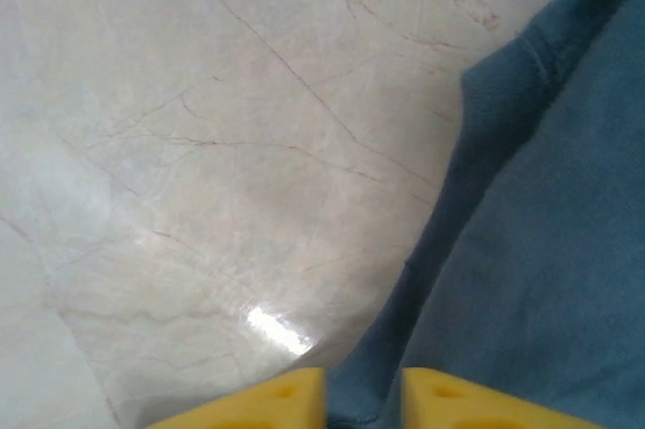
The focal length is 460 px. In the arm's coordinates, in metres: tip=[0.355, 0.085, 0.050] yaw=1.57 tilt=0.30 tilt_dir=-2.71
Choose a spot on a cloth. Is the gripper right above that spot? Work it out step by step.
Cloth: at (569, 281)
Going straight down, the gripper lands at: (376, 335)
Offset right in the image ≈ 0.045 m
Offset up in the image ≈ 0.018 m
Image right, in the arm's axes = (cos(yaw), sin(yaw)) = (cos(1.57), sin(1.57)) = (0.001, 1.000)
Image up, in the arm's axes = (-sin(yaw), cos(yaw)) = (-1.000, 0.001)
Move = offset right × image right + offset up × image up = 0.045 × (0.001, 1.000) + 0.018 × (-1.000, 0.001) = (-0.018, 0.045) m
New position = tip + move = (0.355, 0.085) + (-0.018, 0.045) = (0.337, 0.130) m
Length of the move = √((-0.018)² + 0.045²) = 0.048 m
Lined up (within 0.02 m)? 0.048 ≥ 0.02, so no
